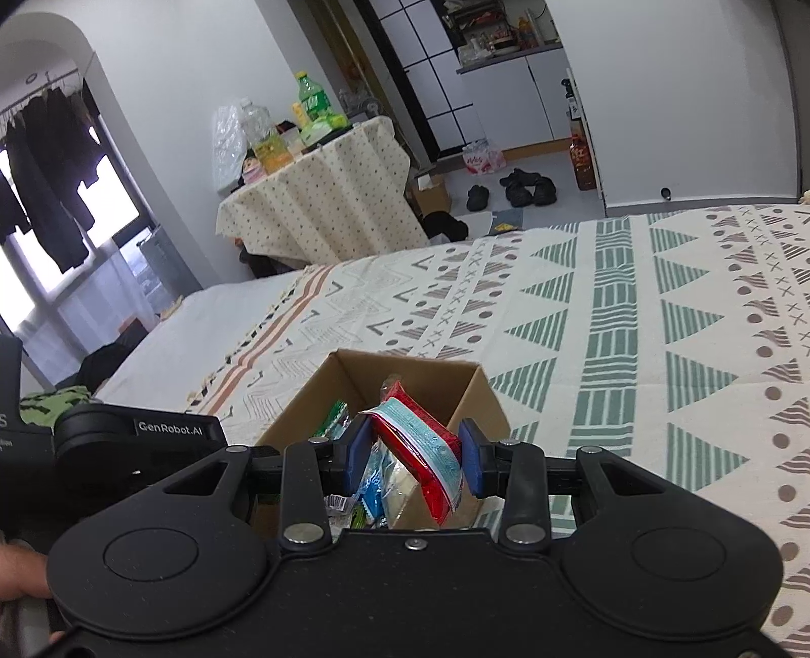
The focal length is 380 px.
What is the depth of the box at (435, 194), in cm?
209.6
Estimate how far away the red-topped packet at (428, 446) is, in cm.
12.7
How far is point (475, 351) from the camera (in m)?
0.408
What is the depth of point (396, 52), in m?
2.534
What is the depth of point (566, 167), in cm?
192.4
